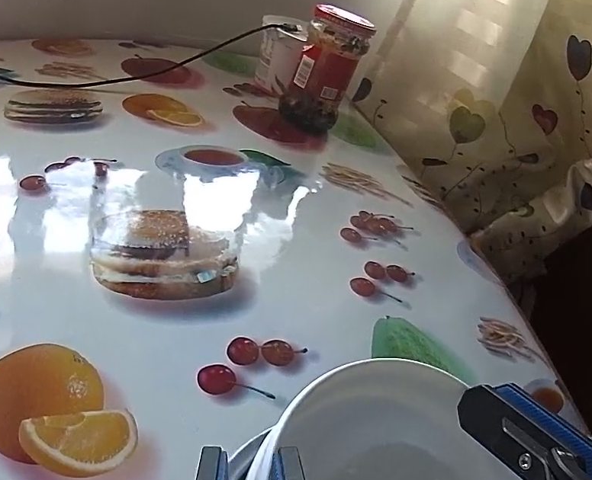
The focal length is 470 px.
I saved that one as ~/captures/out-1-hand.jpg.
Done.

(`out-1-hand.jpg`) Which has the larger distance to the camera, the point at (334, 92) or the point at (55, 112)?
point at (334, 92)

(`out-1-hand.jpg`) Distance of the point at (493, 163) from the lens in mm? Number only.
628

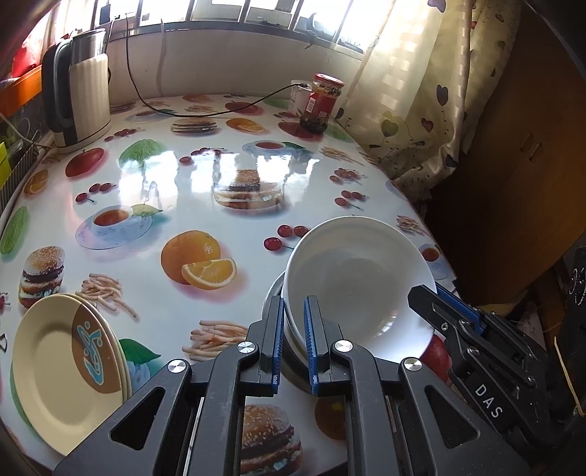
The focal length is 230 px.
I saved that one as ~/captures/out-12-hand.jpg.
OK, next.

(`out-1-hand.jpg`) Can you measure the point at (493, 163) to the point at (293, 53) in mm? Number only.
319

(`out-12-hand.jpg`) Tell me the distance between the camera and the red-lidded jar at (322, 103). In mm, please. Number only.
407

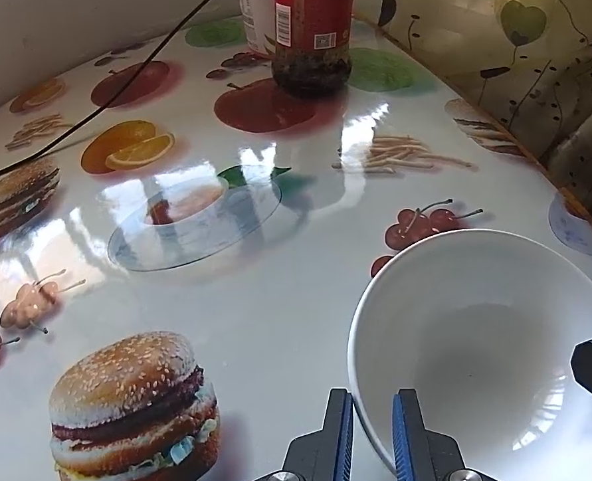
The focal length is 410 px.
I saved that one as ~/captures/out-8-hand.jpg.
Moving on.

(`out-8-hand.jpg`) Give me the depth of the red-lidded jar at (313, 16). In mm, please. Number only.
265

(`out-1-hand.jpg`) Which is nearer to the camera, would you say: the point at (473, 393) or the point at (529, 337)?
point at (473, 393)

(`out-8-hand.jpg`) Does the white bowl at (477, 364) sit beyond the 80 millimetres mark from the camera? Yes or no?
Yes

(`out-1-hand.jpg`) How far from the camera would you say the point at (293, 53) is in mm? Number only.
511

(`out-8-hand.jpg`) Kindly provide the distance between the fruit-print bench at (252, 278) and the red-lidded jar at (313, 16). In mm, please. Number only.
192

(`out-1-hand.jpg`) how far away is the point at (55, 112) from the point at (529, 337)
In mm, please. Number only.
467

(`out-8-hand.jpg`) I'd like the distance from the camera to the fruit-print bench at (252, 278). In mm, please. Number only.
215

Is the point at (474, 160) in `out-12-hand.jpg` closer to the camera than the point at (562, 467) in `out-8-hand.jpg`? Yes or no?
No

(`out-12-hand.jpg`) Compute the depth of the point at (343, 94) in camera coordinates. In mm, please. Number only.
556

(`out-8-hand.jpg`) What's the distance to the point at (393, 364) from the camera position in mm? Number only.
139

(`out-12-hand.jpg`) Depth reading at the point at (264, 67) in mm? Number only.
479

